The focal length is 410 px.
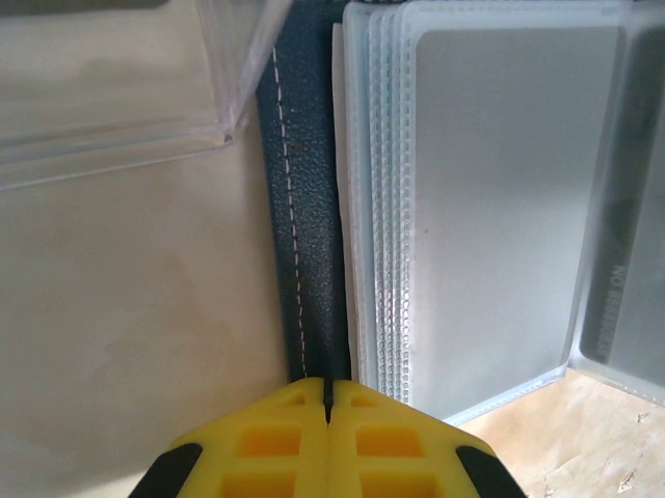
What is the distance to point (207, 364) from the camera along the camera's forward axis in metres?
0.08

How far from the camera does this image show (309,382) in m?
0.09

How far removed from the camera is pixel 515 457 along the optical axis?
0.476ft

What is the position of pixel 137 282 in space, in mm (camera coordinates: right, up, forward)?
(-34, -5, 73)

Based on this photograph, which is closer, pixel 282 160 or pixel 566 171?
pixel 282 160

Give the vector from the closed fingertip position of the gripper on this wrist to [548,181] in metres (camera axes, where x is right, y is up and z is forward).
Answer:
(0.051, 0.051, 0.001)

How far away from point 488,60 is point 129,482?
11.2 centimetres

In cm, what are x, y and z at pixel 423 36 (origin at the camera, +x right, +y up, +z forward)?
(1.7, 3.7, 6.9)

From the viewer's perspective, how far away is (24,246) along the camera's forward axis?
0.212 feet

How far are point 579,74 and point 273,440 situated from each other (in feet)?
0.32

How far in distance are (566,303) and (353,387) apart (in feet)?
0.22

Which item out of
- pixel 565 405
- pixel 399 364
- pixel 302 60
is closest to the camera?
pixel 302 60

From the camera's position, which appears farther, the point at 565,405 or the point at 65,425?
the point at 565,405

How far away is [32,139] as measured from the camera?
6.1cm

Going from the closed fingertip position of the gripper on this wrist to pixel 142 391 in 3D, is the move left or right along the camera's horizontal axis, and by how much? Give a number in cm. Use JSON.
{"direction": "left", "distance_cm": 3.7}

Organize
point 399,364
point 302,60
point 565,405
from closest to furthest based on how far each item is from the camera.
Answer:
point 302,60
point 399,364
point 565,405

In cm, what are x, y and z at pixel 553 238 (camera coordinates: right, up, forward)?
(5.7, 0.4, 10.2)

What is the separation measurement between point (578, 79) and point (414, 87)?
45 mm

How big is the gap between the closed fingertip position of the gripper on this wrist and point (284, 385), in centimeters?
1.1

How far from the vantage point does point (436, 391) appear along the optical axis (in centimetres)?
10.0

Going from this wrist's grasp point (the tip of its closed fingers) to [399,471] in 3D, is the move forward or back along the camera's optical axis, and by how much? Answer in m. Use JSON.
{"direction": "back", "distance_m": 0.035}

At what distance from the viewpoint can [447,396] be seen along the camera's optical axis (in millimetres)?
102

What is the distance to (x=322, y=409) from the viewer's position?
0.08 meters

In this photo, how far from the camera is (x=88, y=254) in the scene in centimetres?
6.9

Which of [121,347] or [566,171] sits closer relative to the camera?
[121,347]

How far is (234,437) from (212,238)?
35mm
